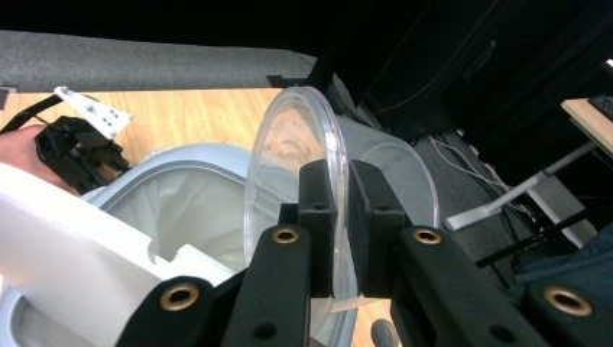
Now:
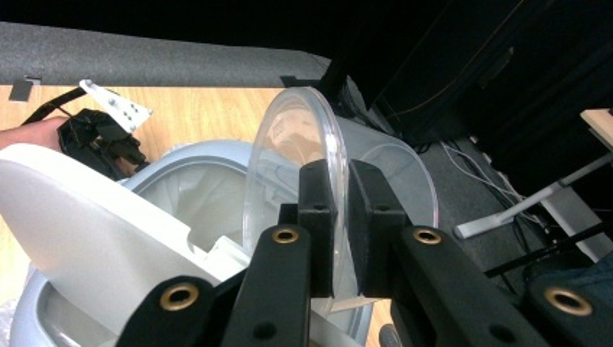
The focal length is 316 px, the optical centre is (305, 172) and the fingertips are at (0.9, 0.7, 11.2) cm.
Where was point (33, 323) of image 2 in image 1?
[7, 339]
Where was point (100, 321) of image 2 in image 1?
[79, 334]
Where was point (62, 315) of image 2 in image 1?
[39, 330]
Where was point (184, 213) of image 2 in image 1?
[166, 218]
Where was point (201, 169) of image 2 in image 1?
[182, 174]
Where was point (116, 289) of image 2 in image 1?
[96, 301]
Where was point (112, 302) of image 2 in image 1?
[91, 314]
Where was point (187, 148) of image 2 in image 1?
[166, 153]
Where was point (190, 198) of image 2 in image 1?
[172, 203]
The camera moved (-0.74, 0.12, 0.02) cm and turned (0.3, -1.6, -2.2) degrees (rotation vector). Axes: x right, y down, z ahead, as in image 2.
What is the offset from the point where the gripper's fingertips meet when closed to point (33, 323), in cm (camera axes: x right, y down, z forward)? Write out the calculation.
Same point in image 1: (7, 339)
Lens distortion: small, but the point shifts too little to triangulate reliably
Depth by eye ≈ 14.7 cm
Right of the camera ≈ -12.8 cm
Down from the camera ≈ 7.1 cm
Offset = (right, down, depth) − fingertips = (-12.8, 7.1, 14.7) − (0.9, 0.7, 11.2) = (-13.7, 6.4, 3.5) cm
Between the fingers? no
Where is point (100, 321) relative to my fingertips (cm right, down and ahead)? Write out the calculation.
Same point in image 1: (79, 334)
Lens distortion: small
With the camera's turn undone = (79, 334) rotated by (-0.3, 1.6, 2.2) degrees = (86, 324)
Disparity in x = 86 − 100 = -14 px
Pixels from centre = 86 − 305 = -219 px
Depth = (focal length × move right − pixels from centre × move ahead) / disparity = (316 × (-0.74) − (-219) × 0.02) / (-14) = (-233.84 − (-4.38)) / (-14) = -229.46 / (-14) = 16.4 cm
Right of the camera ≈ -10.8 cm
Down from the camera ≈ 7.8 cm
Offset = (right, down, depth) − fingertips = (-10.8, 7.8, 16.4) − (0.9, 0.7, 11.2) = (-11.7, 7.1, 5.2) cm
Between the fingers? no
